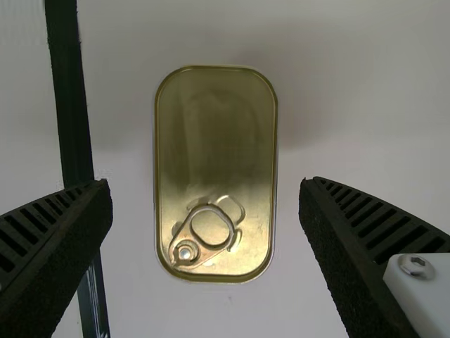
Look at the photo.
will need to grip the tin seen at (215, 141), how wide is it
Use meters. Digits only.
0.056
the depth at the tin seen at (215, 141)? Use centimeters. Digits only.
12.3
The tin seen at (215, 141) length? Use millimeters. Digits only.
99
